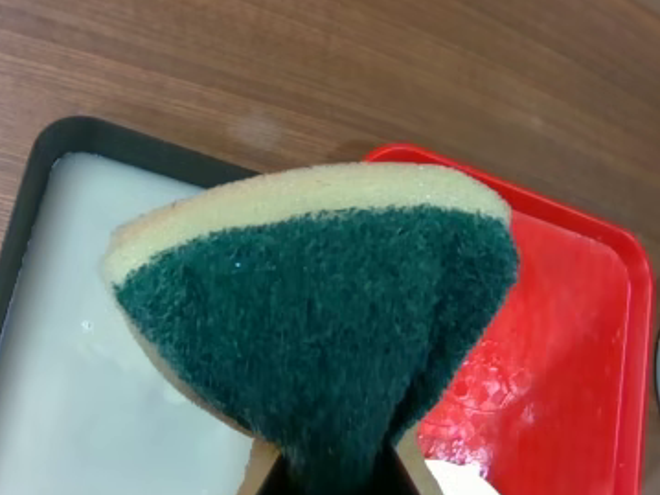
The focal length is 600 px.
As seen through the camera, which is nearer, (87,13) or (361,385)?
(361,385)

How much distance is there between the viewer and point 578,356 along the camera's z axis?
1.554 ft

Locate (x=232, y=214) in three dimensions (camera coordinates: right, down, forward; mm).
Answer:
(-12, -4, 76)

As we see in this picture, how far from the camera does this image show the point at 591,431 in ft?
1.54

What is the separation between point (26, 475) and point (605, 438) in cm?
41.9

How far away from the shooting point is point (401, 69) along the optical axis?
0.45 metres

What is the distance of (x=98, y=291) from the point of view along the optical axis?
33.5 centimetres

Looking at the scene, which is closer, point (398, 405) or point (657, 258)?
point (398, 405)

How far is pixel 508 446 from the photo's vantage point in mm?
433

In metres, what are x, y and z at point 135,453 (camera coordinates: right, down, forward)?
(-0.109, 0.115, 0.331)

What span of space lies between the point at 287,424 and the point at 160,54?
0.34 meters

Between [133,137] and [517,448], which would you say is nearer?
[133,137]

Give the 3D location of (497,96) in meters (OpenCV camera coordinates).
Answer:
(0.135, -0.122, 0.482)

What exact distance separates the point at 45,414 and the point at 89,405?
0.87 inches

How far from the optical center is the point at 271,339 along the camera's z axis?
77mm

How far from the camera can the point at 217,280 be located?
2.96 inches

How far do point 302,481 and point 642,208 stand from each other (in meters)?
0.54

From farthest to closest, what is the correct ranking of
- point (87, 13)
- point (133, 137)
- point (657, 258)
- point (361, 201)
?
1. point (657, 258)
2. point (87, 13)
3. point (133, 137)
4. point (361, 201)

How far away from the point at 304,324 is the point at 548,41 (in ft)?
1.69

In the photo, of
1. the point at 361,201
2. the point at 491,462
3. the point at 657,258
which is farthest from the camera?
the point at 657,258

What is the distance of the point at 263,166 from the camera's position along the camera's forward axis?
1.283 feet

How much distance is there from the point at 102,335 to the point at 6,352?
0.05m

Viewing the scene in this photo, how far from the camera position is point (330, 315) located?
7.6cm
